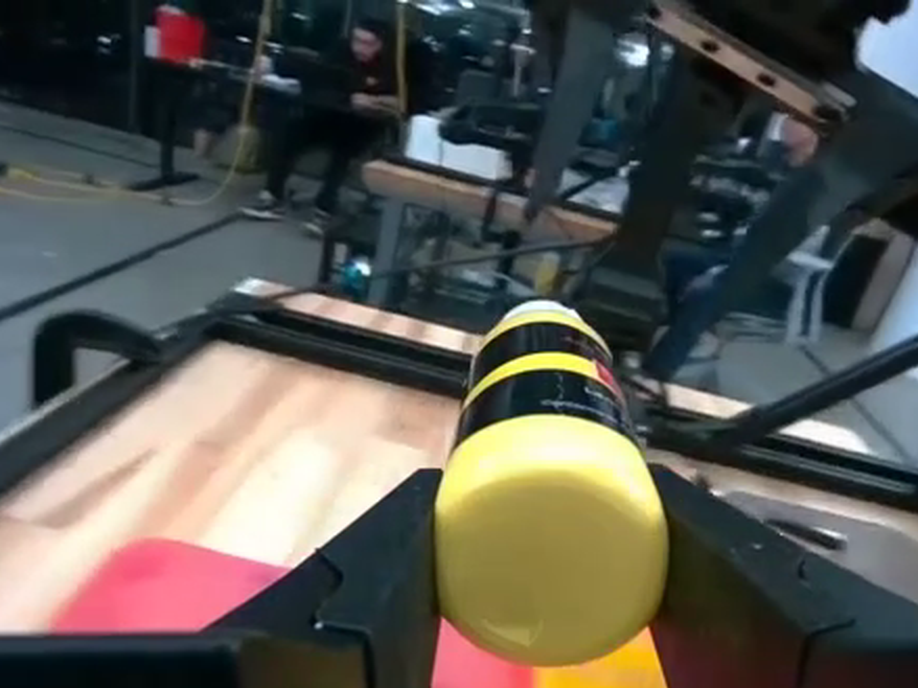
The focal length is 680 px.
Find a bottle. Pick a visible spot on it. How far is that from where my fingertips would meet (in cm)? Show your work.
Where the fingertips would meet: at (545, 501), depth ≈ 11.0 cm
Bottle: at (546, 492), depth ≈ 8.8 cm
Ahead = object depth - fingertip depth = 8.8 - 11.0 = -2.2 cm
Right of the fingertips ≈ -0.2 cm
Down from the fingertips ≈ -0.5 cm
Distance = √(ahead² + right² + down²) = √((-2.2)² + (-0.2)² + (-0.5)²) = 2.3 cm
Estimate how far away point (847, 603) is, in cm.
6.3
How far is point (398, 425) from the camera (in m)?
0.59
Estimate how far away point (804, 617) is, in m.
0.06
